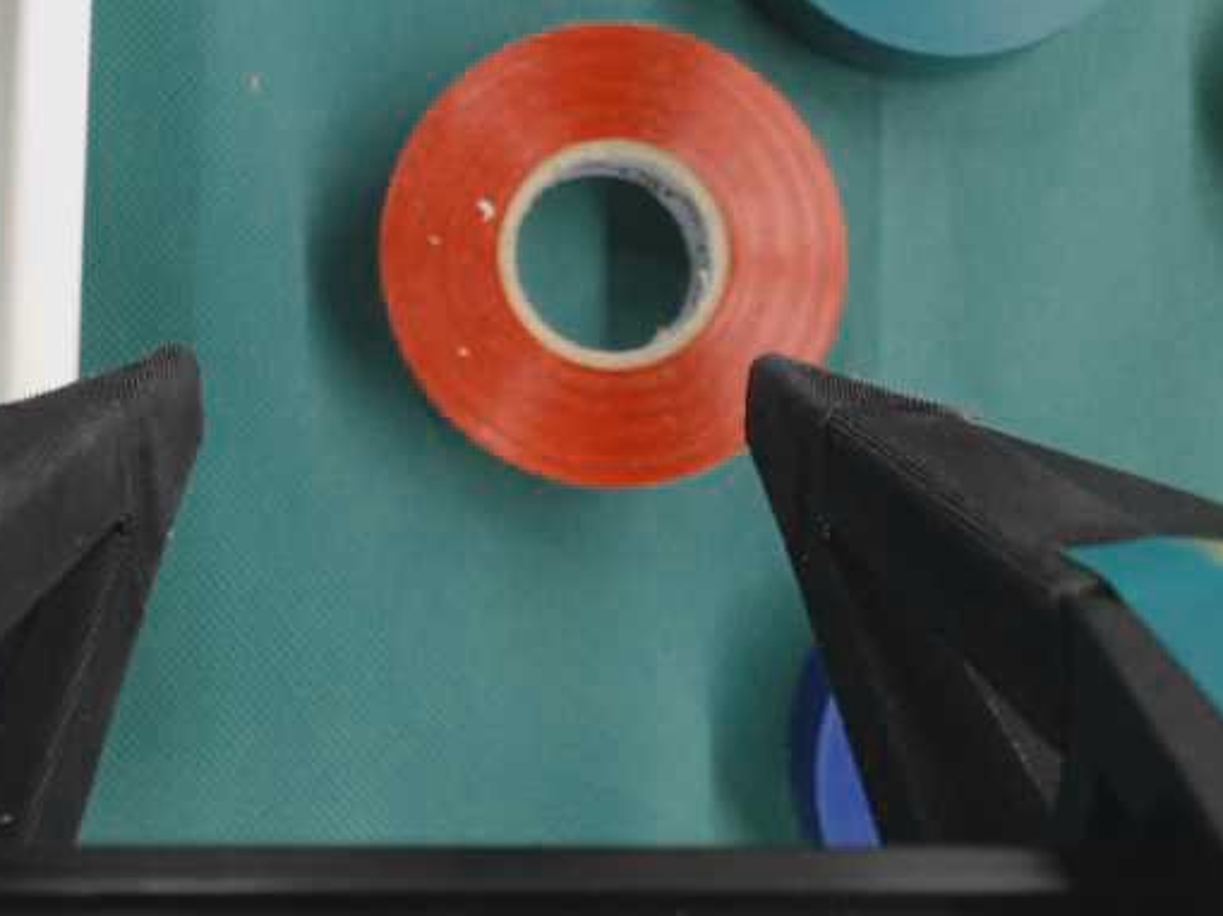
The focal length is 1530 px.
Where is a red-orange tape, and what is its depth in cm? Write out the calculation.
Position in the image: (648, 106)
Opposite edges: (455, 423), (761, 83)
Size in the image = sqrt((761 - 455)^2 + (423 - 83)^2) = 457 px
Physical size ≈ 7.3 cm
Distance = focal length * physical size / size in the image = 1530 * 7.3 / 457 = 24.4 cm
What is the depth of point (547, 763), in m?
0.253
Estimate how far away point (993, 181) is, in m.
0.264
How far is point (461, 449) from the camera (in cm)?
25.7
